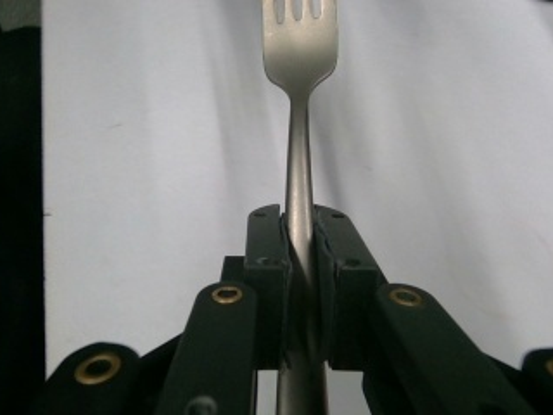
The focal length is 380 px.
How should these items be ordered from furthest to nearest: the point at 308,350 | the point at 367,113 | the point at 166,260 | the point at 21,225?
the point at 21,225 > the point at 367,113 > the point at 166,260 > the point at 308,350

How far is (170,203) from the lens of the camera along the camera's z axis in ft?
0.48

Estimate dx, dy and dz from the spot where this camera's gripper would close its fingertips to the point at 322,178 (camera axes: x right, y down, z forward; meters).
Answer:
(0.015, -0.018, 0.041)

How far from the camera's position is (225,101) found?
164 millimetres

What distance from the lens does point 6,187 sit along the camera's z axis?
20.4cm

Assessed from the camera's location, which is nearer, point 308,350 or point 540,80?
point 308,350

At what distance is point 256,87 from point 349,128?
4.5 cm

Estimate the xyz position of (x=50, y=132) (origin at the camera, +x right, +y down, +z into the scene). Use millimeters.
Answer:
(-97, -32, 155)

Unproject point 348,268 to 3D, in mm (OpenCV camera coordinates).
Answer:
(14, 12, 72)

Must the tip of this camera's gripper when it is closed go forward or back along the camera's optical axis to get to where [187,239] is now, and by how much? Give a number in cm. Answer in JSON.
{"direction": "forward", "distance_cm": 3.0}

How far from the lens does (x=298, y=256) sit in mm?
89

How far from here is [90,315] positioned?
0.13 meters

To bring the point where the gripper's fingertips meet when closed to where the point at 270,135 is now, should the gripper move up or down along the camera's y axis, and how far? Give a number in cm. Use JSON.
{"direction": "up", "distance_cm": 3.7}

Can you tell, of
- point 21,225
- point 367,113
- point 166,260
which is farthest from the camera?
point 21,225

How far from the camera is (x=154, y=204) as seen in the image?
0.15m

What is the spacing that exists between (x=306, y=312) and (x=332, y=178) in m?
0.08

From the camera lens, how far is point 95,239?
14.1 cm

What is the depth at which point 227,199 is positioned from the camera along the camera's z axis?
0.15 m

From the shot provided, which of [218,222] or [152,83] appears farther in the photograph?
[152,83]

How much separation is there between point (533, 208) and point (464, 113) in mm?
48

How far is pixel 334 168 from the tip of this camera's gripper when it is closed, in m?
0.05

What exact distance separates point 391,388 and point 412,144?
0.391 ft

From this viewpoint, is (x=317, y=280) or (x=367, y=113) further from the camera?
(x=367, y=113)

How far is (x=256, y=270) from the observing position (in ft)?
0.24

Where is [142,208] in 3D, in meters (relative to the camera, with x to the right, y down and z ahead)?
(-0.053, 0.000, 0.146)

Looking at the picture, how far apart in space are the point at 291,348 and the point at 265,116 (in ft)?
0.35

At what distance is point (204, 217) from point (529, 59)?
0.16 m
